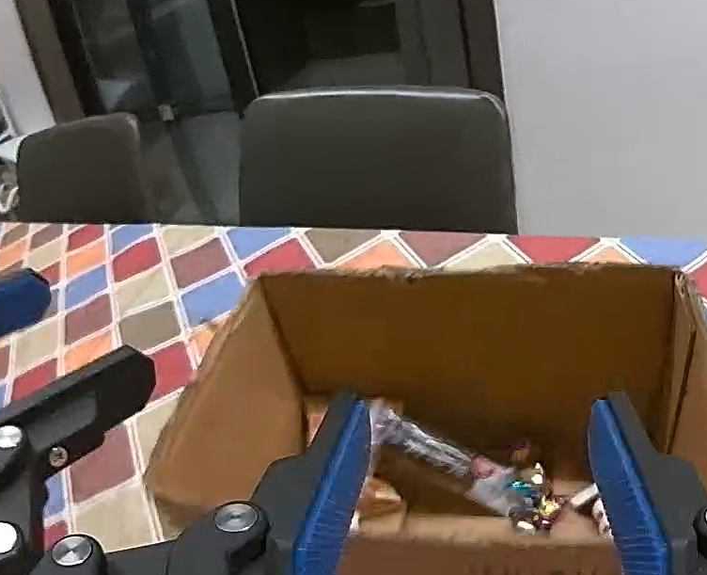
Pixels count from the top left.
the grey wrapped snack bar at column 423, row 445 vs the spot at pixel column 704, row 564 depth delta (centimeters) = 25.7
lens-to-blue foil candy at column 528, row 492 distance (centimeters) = 31.5
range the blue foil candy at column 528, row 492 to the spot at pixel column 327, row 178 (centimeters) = 47.5
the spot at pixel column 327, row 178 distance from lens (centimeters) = 69.5
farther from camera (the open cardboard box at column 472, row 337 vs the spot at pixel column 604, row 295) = open cardboard box at column 472, row 337
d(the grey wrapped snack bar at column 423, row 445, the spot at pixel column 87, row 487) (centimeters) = 29.6
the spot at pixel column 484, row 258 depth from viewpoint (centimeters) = 52.6
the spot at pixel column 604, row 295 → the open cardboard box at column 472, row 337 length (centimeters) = 7.6
